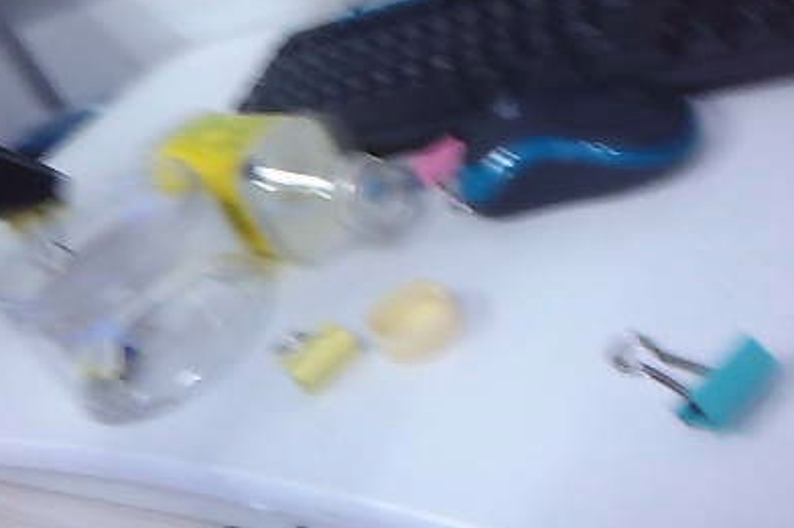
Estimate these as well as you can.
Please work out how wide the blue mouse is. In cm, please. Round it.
~4 cm.
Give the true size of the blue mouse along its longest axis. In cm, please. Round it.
~9 cm.
